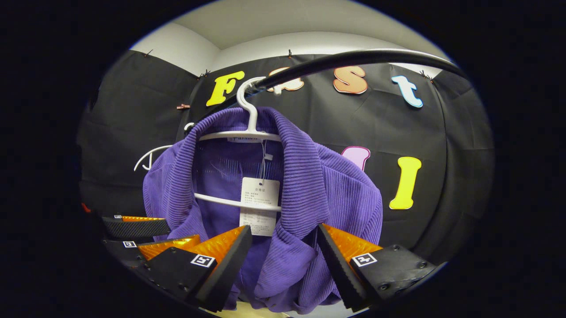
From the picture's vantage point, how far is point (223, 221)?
17.5 cm

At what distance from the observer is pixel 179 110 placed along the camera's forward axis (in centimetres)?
78.3

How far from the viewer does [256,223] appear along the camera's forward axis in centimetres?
16.7

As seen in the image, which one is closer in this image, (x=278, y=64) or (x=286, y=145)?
(x=286, y=145)

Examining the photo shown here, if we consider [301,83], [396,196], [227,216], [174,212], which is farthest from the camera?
[301,83]

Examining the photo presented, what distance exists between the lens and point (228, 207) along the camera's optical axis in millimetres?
175

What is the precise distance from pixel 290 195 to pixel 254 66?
39.93 inches

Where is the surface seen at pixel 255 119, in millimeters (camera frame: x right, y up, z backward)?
(-35, 61, -168)

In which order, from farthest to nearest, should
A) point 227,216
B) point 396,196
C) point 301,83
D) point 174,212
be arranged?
point 301,83, point 396,196, point 227,216, point 174,212

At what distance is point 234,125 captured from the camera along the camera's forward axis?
168 millimetres

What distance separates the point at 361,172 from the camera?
0.158 metres

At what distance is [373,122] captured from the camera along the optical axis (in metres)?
0.574

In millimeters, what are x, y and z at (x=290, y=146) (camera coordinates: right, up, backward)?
(7, 17, -137)

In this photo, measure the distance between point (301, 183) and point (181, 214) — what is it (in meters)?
0.150

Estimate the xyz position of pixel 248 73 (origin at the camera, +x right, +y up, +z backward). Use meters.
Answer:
(-0.236, 0.676, -0.754)

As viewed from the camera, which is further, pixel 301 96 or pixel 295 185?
pixel 301 96

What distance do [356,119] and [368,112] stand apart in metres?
0.088

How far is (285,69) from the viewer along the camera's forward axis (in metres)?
0.129

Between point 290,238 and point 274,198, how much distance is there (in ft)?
0.204

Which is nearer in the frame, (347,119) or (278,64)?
(347,119)

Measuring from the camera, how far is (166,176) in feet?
0.482

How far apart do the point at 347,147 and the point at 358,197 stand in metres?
0.524

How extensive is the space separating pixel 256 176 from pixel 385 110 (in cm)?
75.5
